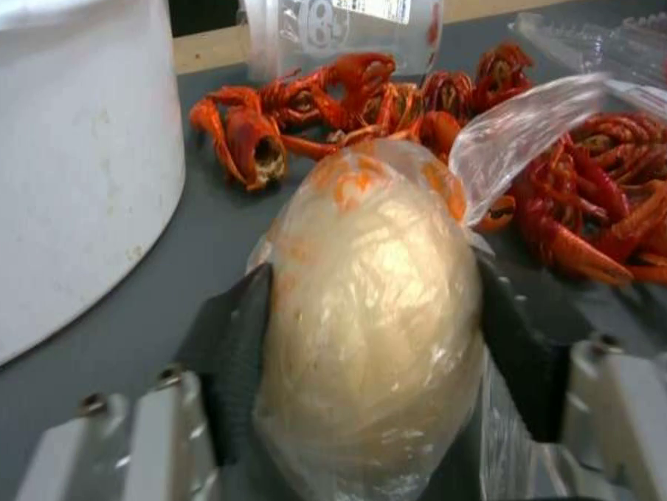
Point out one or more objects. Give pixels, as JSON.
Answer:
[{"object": "clear plastic bag", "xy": [373, 307]}]

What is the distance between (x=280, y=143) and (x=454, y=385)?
0.497ft

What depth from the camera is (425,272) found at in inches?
4.44

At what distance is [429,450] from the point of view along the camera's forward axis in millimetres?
112

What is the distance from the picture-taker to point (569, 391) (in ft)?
0.287

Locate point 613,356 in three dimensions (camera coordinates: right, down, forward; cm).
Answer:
(6.2, 1.8, 7.8)

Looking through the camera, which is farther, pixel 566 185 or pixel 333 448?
pixel 566 185

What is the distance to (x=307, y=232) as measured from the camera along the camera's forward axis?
0.125m

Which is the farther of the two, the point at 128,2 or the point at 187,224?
the point at 187,224

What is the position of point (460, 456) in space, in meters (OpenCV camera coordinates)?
(0.046, 0.056, 0.129)

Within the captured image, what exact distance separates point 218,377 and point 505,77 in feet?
0.780

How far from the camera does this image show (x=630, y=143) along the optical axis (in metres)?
0.193

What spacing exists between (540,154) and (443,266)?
0.094 metres

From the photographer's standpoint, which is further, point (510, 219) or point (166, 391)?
point (510, 219)

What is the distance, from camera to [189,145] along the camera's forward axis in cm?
25.9

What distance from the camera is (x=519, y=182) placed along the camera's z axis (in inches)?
6.93

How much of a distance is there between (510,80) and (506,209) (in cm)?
9.9

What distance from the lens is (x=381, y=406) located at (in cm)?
10.6
